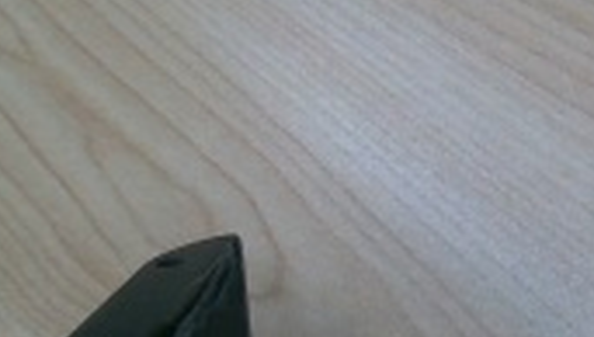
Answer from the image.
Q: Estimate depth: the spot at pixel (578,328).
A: Approx. 9.9 centimeters.
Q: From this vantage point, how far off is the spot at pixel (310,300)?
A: Approx. 10.9 centimeters.
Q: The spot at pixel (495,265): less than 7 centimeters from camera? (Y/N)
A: N.
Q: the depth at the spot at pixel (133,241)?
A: Approx. 12.1 centimeters.
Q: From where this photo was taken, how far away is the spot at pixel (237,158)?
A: Approx. 12.6 centimeters.
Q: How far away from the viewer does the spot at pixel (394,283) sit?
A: Approx. 10.9 centimeters.
